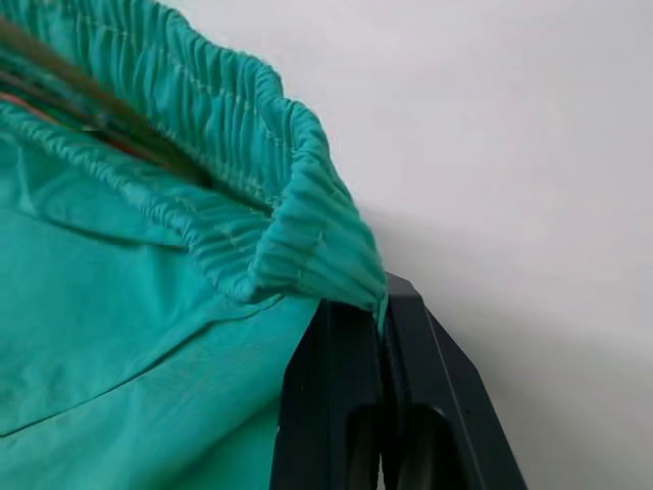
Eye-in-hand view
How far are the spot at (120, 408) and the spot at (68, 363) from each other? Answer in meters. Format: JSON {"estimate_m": 0.027}
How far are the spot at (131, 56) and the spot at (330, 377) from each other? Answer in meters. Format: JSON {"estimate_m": 0.088}
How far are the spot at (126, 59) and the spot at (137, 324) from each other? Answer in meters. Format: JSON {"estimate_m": 0.072}
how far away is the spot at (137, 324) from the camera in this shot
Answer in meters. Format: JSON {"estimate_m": 0.118}
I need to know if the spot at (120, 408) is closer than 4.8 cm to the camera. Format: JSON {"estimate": false}
